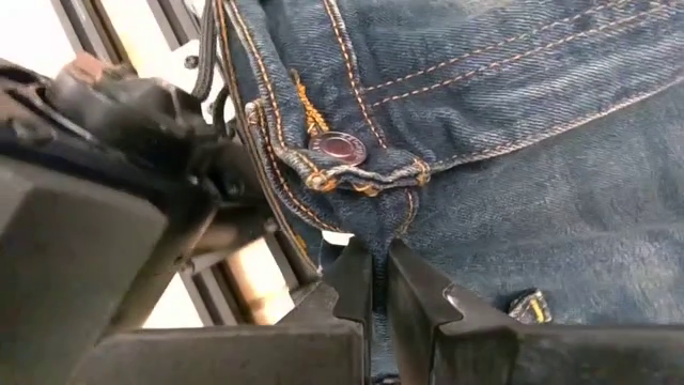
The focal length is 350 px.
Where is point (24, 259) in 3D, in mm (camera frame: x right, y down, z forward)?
(-49, 10, 52)

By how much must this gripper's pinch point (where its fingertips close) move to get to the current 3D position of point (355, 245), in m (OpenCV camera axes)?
(-0.007, -0.005, -0.011)

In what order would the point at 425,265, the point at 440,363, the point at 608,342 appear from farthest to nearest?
the point at 425,265
the point at 440,363
the point at 608,342

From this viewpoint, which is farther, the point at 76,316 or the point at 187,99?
the point at 187,99

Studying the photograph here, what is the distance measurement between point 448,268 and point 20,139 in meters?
0.125

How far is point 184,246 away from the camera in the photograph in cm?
7.3

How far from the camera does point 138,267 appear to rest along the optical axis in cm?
6.5

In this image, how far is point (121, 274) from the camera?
6.4 cm

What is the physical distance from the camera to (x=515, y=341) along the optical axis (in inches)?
1.38

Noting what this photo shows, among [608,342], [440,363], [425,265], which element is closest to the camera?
[608,342]

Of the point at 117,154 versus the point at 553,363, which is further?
the point at 117,154

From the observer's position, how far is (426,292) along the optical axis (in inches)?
2.74

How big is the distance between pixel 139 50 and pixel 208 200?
200 mm

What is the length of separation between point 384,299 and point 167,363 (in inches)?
2.55

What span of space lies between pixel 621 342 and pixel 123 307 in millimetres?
79

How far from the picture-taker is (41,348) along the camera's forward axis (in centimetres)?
6.2

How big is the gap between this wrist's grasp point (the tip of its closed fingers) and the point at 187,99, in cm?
7.0

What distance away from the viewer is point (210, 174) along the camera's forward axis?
0.090 m

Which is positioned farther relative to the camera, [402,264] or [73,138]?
[402,264]

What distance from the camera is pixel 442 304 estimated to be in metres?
0.065

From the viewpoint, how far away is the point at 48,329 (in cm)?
6.1

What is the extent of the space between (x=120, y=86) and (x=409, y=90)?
8.7cm

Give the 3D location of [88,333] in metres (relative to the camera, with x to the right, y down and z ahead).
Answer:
(-0.050, 0.027, 0.066)

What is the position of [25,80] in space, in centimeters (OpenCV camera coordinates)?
(-6.5, -2.3, 6.9)

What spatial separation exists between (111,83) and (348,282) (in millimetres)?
73

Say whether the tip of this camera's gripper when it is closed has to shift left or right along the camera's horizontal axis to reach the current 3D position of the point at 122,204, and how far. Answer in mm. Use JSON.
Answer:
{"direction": "left", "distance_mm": 48}
